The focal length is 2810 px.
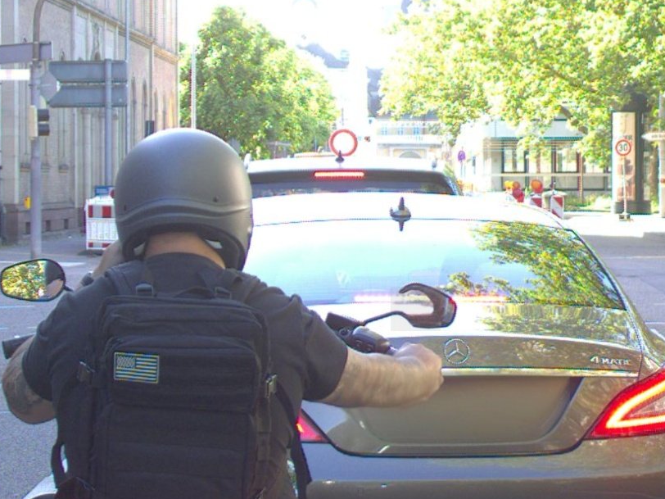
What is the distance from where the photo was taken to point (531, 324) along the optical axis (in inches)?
355

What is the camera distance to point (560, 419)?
860 centimetres

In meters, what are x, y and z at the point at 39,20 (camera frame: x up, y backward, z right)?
(4.91, -60.97, -6.34)

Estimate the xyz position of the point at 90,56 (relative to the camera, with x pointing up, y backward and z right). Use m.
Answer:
(4.43, -64.93, -5.58)

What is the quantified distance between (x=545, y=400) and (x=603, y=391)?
7.8 inches

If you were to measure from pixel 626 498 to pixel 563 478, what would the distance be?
0.68ft

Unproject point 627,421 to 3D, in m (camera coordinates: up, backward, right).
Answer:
(-0.52, -8.52, 0.90)

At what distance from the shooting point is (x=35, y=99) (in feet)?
200

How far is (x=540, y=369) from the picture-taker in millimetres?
8680

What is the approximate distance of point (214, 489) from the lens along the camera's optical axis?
15.9 feet

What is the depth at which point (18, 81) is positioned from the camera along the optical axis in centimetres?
6027

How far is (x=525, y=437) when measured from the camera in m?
8.66

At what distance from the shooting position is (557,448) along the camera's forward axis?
8.56 m

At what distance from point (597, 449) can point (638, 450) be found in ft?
0.56

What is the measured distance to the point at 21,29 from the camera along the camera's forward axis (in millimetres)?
60730
